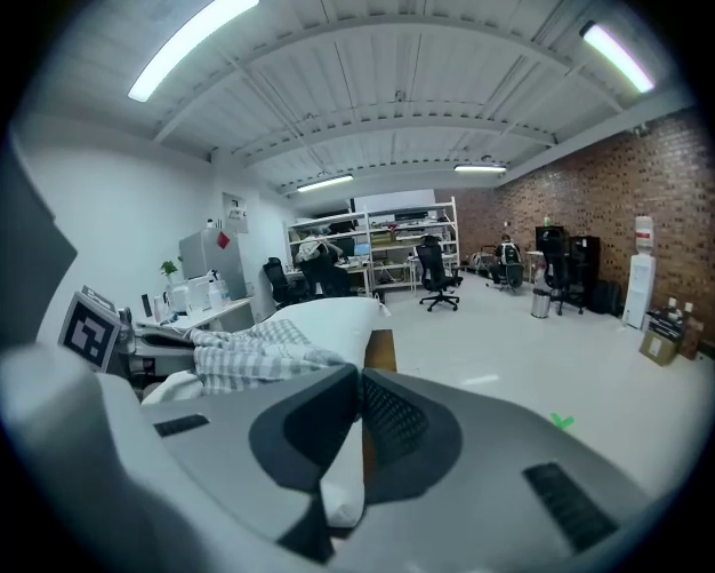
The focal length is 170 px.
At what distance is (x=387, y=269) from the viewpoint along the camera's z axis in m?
3.850

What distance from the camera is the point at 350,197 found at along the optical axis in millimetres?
4026

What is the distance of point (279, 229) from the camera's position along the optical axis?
3586mm

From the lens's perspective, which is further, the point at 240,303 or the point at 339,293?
the point at 339,293

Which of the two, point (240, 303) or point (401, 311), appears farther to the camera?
point (401, 311)

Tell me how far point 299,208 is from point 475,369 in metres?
5.030

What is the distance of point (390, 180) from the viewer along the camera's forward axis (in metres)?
3.698

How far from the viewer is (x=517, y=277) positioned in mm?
2366

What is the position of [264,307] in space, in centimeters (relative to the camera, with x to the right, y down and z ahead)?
(-157.9, 35.1, 269.8)

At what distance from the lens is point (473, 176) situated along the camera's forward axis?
333.5cm

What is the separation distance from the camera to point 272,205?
333.4 cm

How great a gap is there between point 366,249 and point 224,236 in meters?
2.262

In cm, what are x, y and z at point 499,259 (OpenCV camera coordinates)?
(273.0, -52.2, 269.7)

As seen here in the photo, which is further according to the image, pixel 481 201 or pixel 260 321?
pixel 481 201

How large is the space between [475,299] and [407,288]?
59.53 inches

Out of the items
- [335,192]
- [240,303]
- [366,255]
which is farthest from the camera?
[335,192]

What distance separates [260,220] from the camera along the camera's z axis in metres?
2.725

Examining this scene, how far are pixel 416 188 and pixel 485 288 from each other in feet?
9.295

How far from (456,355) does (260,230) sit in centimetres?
337.8

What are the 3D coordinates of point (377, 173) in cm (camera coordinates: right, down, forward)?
(43.1, -248.2, 333.1)

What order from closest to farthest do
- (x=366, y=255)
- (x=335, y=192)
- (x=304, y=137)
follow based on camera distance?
(x=304, y=137) < (x=366, y=255) < (x=335, y=192)

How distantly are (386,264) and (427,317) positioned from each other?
173.0 cm

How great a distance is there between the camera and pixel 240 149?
1894 millimetres
